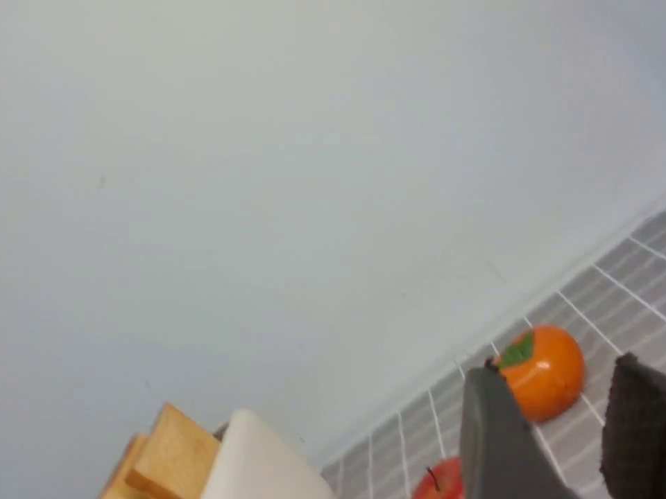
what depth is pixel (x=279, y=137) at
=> 74.5 cm
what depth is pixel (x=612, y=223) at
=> 74.5 cm
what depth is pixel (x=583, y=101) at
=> 72.0 cm
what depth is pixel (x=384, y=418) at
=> 80.6 cm
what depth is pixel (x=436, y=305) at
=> 78.4 cm
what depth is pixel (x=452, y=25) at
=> 71.0 cm
